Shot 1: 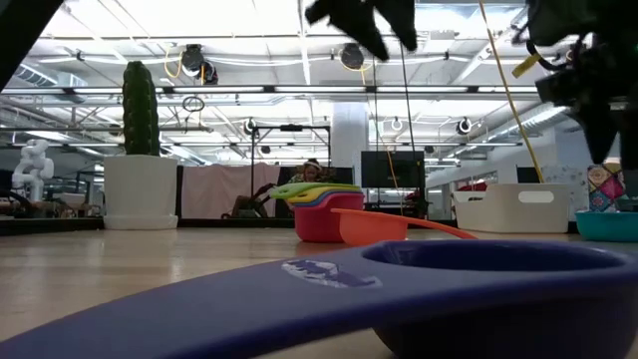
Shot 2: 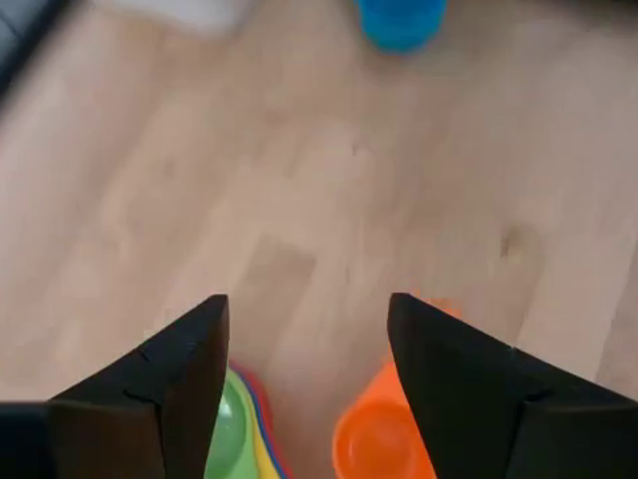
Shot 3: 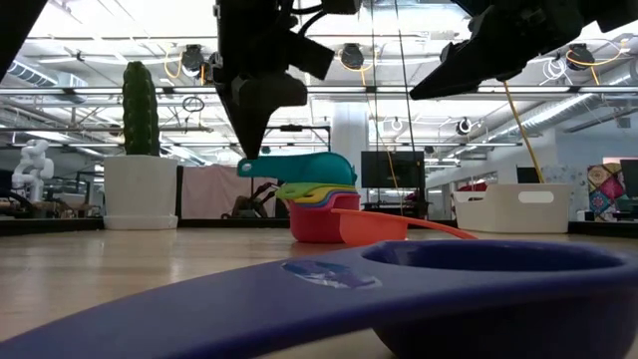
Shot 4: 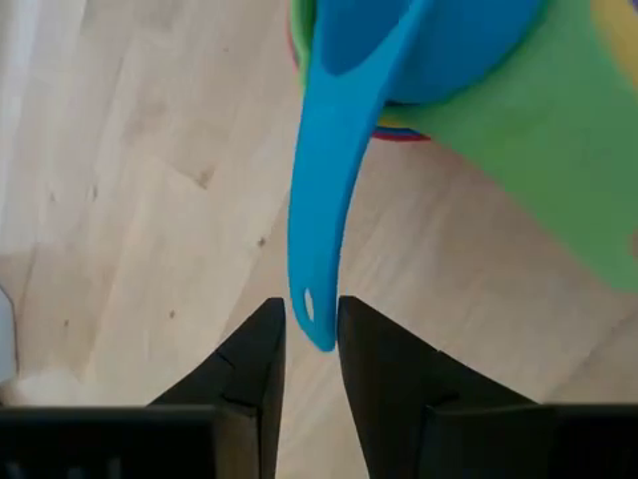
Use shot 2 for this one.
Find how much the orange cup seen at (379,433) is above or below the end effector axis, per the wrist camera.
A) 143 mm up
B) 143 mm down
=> B
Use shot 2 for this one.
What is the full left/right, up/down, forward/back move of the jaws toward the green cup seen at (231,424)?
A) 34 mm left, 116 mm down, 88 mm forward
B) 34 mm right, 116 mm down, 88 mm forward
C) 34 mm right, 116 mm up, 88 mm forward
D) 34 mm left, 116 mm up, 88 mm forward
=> A
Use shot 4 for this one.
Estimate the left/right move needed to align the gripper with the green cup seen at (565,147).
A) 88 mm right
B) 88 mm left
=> A
